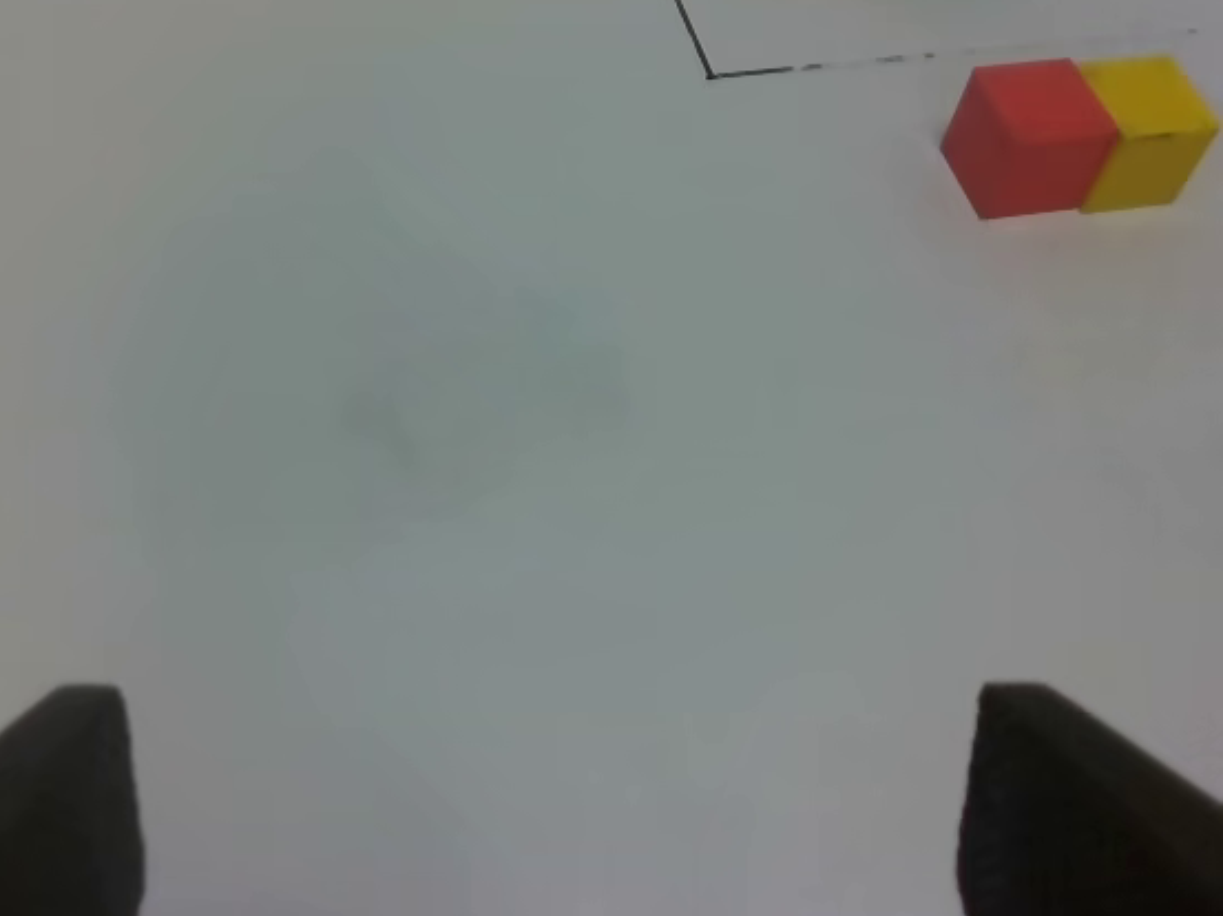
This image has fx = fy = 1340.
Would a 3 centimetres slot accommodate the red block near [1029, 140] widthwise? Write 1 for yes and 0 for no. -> 0
